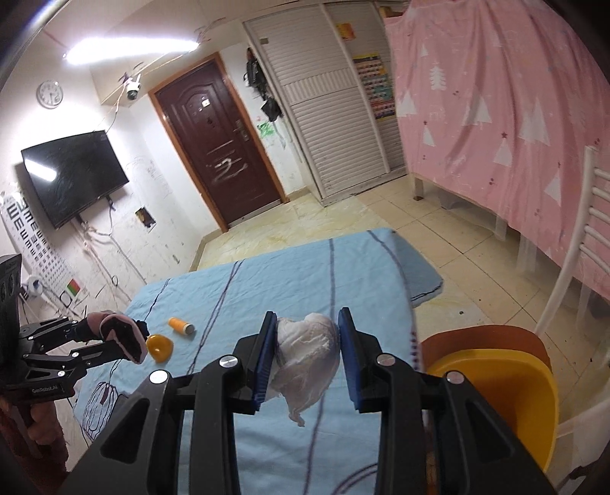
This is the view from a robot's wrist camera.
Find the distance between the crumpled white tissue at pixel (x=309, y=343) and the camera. 10 cm
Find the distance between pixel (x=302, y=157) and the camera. 202 cm
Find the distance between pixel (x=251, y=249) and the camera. 216 cm
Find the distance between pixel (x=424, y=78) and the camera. 99 cm
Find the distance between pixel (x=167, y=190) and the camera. 225 cm
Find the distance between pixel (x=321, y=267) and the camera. 30 cm
